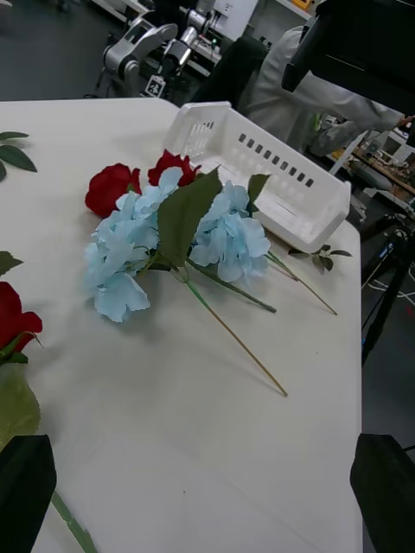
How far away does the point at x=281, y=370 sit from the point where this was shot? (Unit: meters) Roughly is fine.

0.42 m

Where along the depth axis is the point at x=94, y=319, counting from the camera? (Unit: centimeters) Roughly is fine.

34 cm

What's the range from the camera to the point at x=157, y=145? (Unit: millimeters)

745 mm

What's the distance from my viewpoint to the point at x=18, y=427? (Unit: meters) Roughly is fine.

0.22 m

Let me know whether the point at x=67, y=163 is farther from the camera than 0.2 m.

yes

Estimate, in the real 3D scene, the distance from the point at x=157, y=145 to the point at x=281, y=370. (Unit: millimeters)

558 mm

